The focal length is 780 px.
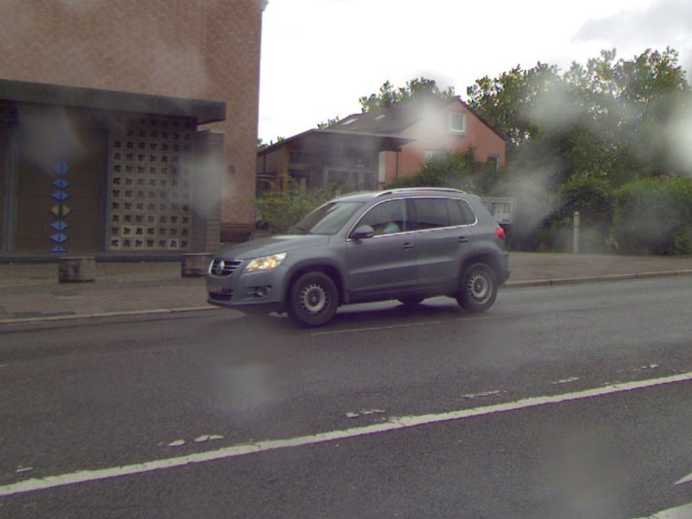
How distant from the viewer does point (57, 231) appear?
768 inches

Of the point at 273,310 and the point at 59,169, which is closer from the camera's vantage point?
the point at 273,310

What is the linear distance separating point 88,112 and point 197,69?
569 cm

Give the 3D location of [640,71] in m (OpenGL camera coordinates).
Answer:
(23.88, 14.56, -61.49)

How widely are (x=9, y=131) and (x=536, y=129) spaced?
36116mm

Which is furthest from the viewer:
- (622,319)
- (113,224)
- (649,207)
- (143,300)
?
(649,207)

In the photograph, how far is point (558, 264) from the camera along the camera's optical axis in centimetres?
1689

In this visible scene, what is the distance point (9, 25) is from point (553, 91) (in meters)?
36.0

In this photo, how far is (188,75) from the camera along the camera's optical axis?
2447 cm

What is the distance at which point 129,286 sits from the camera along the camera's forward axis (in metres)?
12.7

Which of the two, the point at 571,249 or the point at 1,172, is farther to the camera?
the point at 571,249

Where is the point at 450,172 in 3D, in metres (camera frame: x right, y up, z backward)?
(3.97, 3.19, -29.20)

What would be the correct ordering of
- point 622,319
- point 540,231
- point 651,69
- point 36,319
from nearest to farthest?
1. point 622,319
2. point 36,319
3. point 540,231
4. point 651,69

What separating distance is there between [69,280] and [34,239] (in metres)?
6.83

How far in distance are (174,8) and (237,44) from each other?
4104mm

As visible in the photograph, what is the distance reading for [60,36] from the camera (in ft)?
73.5

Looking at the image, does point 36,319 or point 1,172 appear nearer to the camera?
point 36,319

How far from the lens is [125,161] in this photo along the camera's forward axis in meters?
20.1

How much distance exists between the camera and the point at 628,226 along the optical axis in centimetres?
2103

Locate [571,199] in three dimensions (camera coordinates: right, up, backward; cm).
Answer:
(694, 177, -2374)

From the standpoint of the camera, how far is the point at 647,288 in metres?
12.7

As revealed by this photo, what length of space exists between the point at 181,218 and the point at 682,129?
34.2 meters

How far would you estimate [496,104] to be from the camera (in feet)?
249
